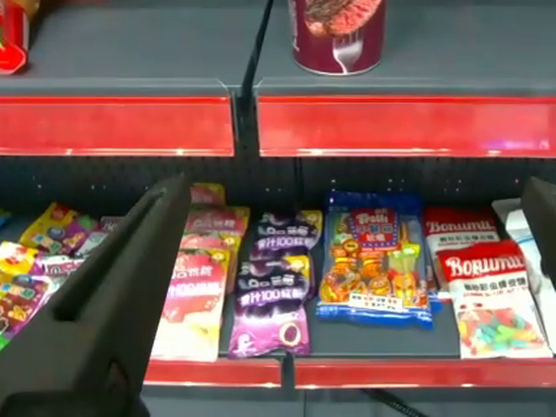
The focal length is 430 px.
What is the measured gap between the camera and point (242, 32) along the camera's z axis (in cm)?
34.2

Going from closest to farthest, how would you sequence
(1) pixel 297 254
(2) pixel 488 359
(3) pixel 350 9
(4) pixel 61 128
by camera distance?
(3) pixel 350 9 < (4) pixel 61 128 < (2) pixel 488 359 < (1) pixel 297 254

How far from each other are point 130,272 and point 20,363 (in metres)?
0.025

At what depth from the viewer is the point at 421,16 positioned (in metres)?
0.346

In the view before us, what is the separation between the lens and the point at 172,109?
287 millimetres

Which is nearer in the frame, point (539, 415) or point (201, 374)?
point (201, 374)

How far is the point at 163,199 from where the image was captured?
0.116m

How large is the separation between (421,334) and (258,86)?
1.394ft

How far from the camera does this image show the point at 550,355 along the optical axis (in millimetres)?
523

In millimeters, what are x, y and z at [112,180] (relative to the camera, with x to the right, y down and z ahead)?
(-291, -49, 799)

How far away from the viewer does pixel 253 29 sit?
0.344 metres

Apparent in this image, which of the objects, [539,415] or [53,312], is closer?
[53,312]

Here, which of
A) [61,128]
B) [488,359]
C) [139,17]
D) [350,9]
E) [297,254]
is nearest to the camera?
[350,9]

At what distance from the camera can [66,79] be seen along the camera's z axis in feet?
1.016

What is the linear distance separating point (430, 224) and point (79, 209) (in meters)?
0.633

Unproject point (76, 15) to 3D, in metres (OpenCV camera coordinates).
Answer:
(-0.174, -0.169, 0.394)

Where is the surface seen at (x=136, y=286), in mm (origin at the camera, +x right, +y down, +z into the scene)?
(-29, 16, 94)

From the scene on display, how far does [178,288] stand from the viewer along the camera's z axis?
2.004ft

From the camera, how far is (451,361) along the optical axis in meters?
0.536

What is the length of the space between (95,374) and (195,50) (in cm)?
29.1

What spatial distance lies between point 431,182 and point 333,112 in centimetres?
49.4

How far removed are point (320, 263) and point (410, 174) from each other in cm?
22.1

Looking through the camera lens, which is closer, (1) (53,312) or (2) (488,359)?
(1) (53,312)
